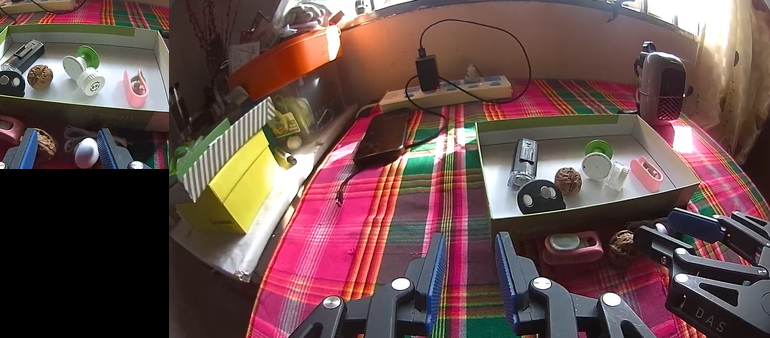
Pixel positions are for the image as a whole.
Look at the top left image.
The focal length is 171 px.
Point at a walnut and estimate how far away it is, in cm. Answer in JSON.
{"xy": [40, 76], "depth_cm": 18.7}
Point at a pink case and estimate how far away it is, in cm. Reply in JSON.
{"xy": [0, 124], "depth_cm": 15.2}
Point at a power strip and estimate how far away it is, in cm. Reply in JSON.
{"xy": [31, 3], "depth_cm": 38.1}
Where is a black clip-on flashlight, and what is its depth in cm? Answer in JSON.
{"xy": [25, 55], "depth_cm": 21.9}
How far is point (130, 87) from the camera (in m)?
0.170
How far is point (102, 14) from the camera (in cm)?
35.6
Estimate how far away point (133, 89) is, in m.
0.174
